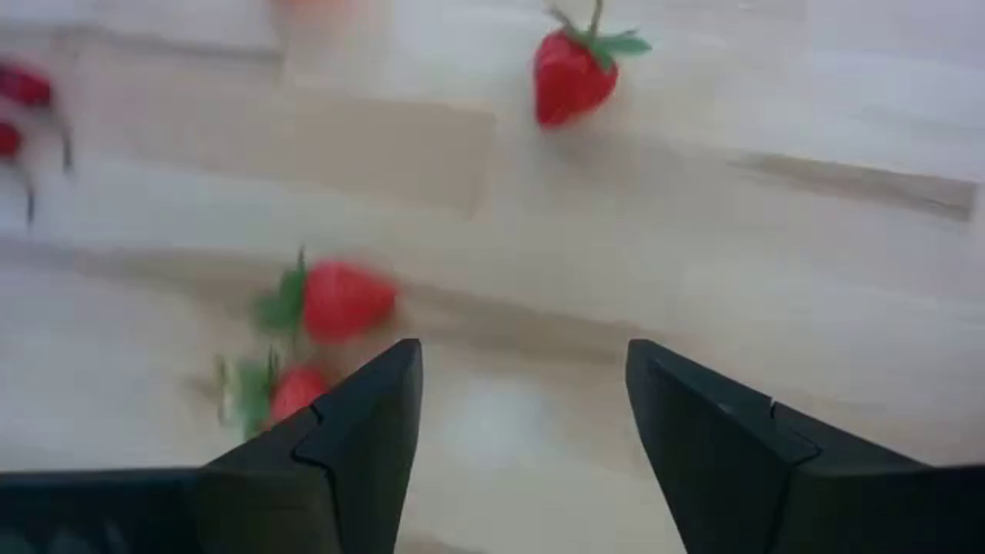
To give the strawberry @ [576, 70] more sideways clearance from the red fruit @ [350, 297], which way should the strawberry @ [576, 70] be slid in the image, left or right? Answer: right
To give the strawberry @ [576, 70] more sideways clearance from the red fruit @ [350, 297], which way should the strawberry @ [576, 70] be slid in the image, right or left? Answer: right
